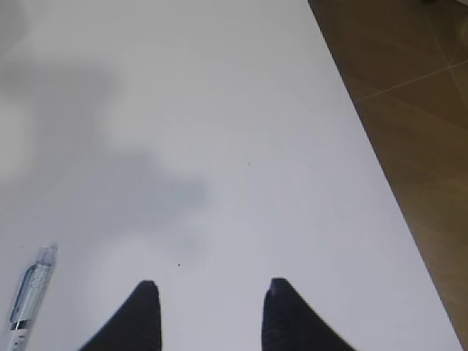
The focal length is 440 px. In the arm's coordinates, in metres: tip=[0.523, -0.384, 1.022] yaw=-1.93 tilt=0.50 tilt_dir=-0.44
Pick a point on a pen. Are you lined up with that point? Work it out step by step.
Pen: pixel (37, 275)
Going straight down, the gripper lands at: (191, 251)
Gap right in the image ~ -0.116 m
Gap up in the image ~ -0.017 m
Image right, in the arm's axes = (cos(yaw), sin(yaw)) = (cos(-1.93), sin(-1.93)) = (-0.352, -0.936)
Image up, in the arm's axes = (-sin(yaw), cos(yaw)) = (0.936, -0.352)
Move = gap right * image right + gap up * image up = -0.116 * (-0.352, -0.936) + (-0.017) * (0.936, -0.352) = (0.025, 0.115) m
New position = tip + move = (0.523, -0.384) + (0.025, 0.115) = (0.548, -0.269) m
Length of the move = sqrt(0.025**2 + 0.115**2) = 0.118 m
Lined up (within 0.02 m)? 0.118 >= 0.02, so no
